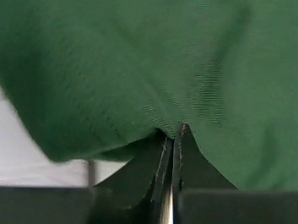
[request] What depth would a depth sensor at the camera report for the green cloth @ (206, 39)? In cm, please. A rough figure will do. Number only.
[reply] 16
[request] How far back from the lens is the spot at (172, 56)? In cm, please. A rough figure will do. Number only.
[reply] 16
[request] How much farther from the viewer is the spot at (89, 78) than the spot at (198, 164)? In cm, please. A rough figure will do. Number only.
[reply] 4
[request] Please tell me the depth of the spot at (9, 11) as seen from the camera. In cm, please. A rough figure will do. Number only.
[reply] 14
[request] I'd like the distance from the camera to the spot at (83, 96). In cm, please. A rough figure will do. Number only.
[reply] 14
